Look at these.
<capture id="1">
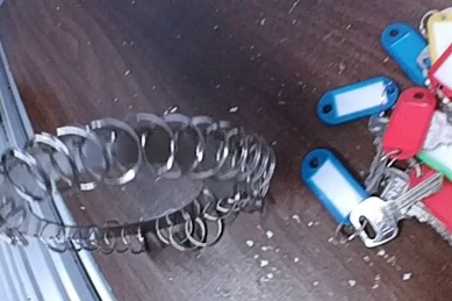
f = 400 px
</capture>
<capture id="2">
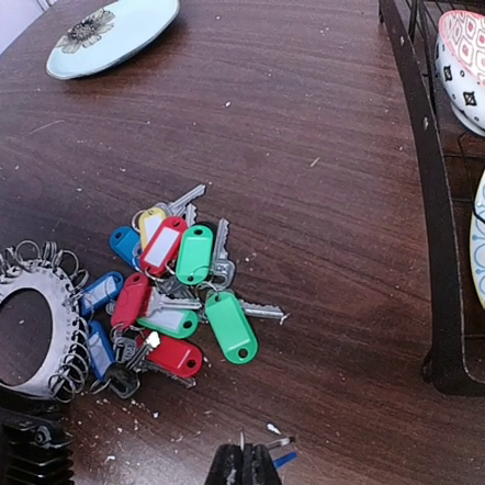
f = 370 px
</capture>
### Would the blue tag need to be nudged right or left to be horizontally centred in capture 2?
right

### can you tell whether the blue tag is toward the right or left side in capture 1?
right

